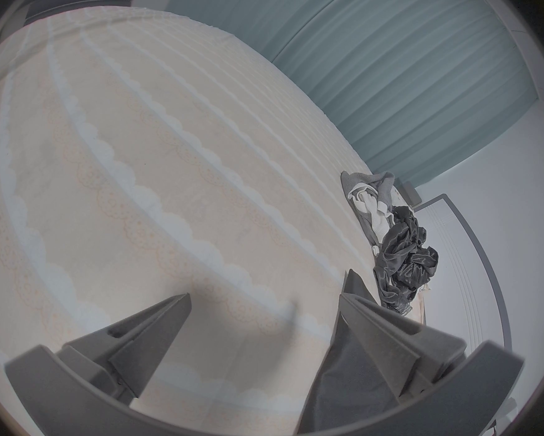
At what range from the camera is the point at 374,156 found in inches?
49.29

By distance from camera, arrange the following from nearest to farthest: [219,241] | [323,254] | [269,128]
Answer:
[219,241] < [323,254] < [269,128]

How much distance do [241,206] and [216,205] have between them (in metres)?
0.024

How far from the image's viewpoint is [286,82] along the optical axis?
65.2 centimetres

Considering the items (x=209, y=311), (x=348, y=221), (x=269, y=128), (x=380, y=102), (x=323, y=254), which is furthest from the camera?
(x=380, y=102)

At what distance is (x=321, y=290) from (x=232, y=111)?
0.265 metres

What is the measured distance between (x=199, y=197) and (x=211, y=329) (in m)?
0.095

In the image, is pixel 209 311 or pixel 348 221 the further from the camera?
pixel 348 221

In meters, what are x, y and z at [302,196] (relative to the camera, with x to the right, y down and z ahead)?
(0.042, -0.029, 0.221)

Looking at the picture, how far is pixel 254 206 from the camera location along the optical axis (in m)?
0.154

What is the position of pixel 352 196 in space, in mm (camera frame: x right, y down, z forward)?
(184, -48, 348)

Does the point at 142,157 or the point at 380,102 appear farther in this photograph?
the point at 380,102

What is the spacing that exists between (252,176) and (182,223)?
9.4cm

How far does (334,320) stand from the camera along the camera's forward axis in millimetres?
160

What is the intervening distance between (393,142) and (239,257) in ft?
5.277

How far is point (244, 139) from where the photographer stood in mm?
194

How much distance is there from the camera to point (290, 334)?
119 millimetres

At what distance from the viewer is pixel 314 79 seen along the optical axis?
102.4 centimetres

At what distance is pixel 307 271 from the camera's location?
0.538ft

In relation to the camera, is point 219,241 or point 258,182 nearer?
point 219,241

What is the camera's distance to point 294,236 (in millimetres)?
174

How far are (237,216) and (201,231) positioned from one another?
0.119ft

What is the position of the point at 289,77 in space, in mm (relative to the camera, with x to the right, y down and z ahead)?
(157, -1159, 1069)
